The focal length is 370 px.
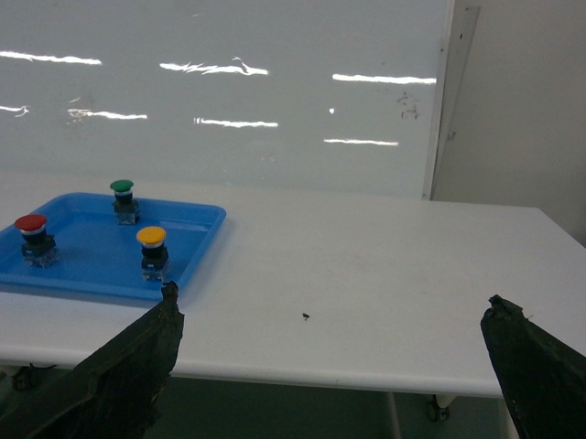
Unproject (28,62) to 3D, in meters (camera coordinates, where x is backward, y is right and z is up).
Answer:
(-0.820, -0.606, 0.368)

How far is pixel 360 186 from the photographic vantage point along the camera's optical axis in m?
0.85

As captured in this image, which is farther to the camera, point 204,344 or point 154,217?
point 154,217

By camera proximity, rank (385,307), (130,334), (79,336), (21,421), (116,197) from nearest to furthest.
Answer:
(21,421), (130,334), (79,336), (385,307), (116,197)

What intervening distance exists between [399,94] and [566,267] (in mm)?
469

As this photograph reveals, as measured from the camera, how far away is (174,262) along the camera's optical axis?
1.879 feet

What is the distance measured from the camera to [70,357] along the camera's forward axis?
1.371 feet

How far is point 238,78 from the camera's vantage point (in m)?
0.81

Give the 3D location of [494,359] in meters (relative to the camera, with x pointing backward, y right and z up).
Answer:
(-0.095, 0.051, -0.035)

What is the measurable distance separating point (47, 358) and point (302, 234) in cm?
41.3

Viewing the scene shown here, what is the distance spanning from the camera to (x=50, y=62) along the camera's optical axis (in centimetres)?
81.9

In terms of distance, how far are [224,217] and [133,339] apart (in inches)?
22.64

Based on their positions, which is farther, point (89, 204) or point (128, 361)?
point (89, 204)

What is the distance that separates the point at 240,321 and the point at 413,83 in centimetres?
63.4

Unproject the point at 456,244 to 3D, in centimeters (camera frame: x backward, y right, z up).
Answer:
(-68.0, 29.1, -3.4)

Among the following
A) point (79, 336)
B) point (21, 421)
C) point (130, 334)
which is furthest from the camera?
point (79, 336)

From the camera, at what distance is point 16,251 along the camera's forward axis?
0.57 m

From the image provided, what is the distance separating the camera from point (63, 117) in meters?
0.84

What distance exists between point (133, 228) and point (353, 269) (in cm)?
39.3

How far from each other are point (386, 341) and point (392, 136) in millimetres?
513

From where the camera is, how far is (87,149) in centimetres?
85.5

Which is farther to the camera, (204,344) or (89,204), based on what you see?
(89,204)

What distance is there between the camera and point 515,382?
0.09m
